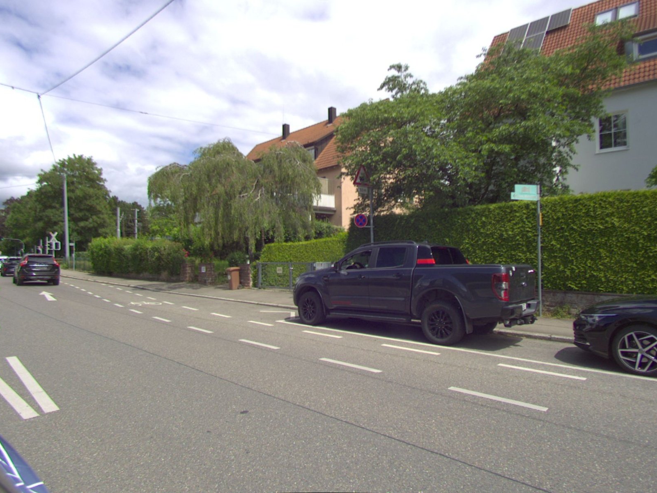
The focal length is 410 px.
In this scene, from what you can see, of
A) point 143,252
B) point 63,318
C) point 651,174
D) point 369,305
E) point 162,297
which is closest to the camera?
point 369,305

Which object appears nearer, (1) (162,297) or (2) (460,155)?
(2) (460,155)

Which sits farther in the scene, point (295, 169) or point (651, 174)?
point (295, 169)

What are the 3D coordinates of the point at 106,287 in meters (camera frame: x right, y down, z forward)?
(-11.98, 2.14, 22.08)

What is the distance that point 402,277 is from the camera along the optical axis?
7555 millimetres

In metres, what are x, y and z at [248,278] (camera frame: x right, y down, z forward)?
(-3.37, 1.29, 17.19)

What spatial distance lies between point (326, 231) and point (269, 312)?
1454 centimetres

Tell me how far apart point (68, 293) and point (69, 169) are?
189 feet

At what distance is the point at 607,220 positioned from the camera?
888cm

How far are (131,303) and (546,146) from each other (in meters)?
13.9

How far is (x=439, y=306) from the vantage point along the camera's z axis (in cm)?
712

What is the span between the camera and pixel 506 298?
6.46 meters

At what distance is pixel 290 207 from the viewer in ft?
65.4

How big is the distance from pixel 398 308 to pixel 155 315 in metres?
6.53

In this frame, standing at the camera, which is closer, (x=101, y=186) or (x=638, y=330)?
(x=638, y=330)

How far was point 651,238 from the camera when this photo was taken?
8.38 meters

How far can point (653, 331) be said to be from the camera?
524 centimetres

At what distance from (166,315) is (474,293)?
7825 mm

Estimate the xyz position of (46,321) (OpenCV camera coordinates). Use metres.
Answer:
(-6.36, 1.65, 9.22)

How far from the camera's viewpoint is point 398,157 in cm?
1052

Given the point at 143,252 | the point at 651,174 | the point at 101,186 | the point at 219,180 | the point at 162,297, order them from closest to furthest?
the point at 651,174
the point at 162,297
the point at 219,180
the point at 143,252
the point at 101,186

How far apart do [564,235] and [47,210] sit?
77601mm

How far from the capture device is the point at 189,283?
21005mm
